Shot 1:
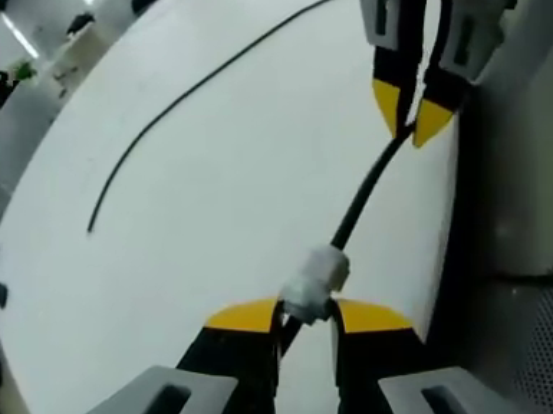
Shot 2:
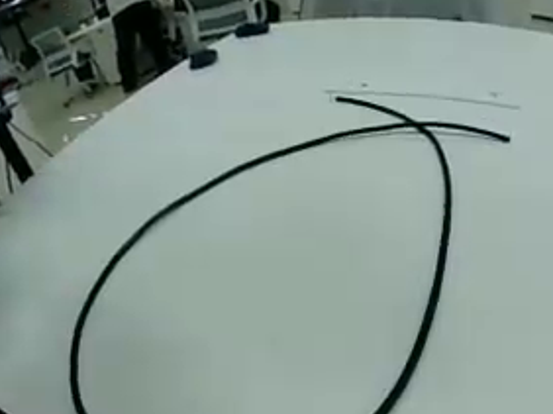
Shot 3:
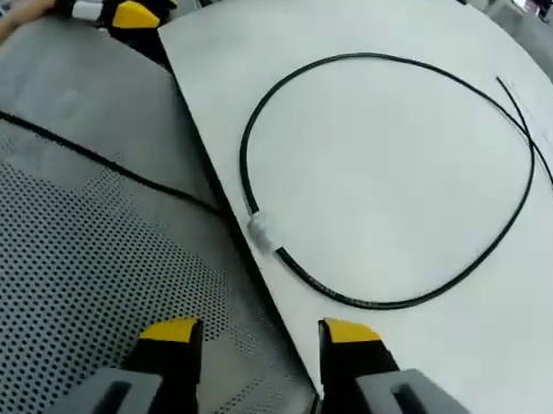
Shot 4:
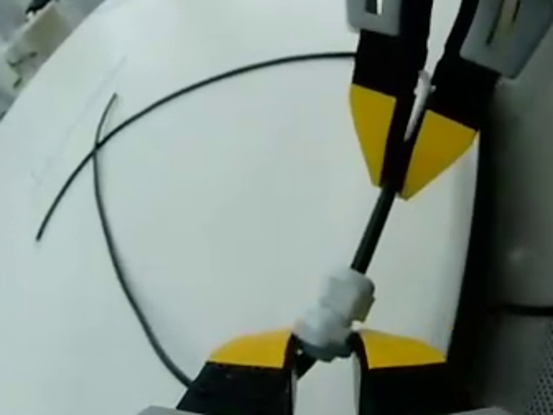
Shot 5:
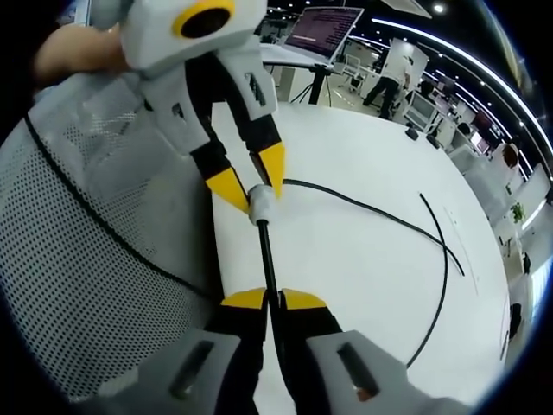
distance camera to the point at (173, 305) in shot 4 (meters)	0.261
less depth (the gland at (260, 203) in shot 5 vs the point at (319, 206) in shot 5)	gland at (260, 203) in shot 5
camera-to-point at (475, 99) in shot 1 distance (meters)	0.230
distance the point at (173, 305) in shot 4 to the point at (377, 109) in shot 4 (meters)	0.214
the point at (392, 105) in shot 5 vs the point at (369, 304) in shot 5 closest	point at (369, 304) in shot 5
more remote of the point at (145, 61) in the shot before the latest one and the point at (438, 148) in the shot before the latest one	point at (145, 61) in the shot before the latest one
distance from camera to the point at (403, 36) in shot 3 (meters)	0.283
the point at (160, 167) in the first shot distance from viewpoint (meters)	0.394
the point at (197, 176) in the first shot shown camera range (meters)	0.350
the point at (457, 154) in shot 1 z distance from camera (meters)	0.222
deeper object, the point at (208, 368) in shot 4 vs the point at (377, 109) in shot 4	point at (377, 109) in shot 4
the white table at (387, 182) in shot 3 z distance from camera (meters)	0.201
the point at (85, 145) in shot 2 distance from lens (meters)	0.685
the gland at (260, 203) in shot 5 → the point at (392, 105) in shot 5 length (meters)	3.898
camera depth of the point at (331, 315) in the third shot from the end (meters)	0.169
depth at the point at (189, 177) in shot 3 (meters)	0.217
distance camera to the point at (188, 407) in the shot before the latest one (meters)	0.072
